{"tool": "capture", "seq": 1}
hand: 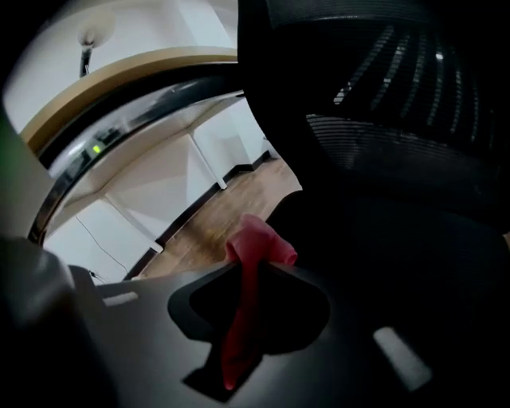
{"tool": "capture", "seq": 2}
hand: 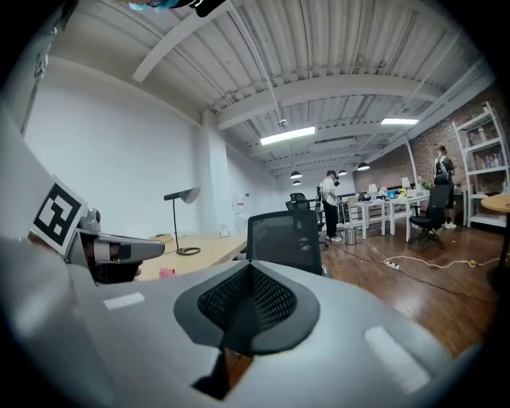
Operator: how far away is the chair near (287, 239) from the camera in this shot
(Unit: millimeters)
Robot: 727
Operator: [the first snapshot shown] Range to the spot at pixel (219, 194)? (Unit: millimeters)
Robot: 1293
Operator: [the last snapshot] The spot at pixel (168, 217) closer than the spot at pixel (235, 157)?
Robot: yes
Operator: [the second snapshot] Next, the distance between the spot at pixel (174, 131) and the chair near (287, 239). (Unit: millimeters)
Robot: 2071
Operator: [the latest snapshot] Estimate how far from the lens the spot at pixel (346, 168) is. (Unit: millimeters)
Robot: 4095
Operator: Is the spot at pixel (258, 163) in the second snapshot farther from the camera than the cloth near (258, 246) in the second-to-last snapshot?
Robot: yes
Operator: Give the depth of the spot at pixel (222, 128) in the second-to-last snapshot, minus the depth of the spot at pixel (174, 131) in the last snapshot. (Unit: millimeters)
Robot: -358
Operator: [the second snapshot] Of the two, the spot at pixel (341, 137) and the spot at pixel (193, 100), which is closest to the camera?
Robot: spot at pixel (193, 100)
